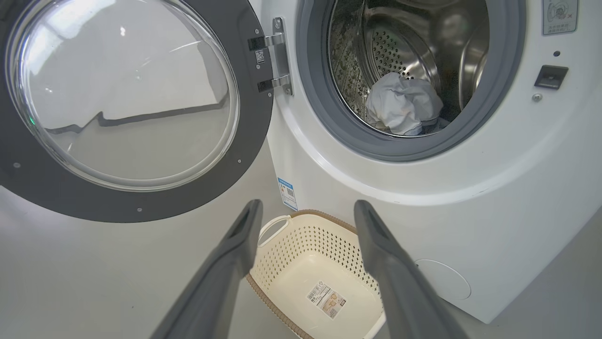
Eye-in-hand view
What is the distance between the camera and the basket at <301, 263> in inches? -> Around 22.5 inches.
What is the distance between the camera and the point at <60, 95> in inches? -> Around 11.3 inches.
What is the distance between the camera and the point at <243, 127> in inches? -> Around 17.8 inches.
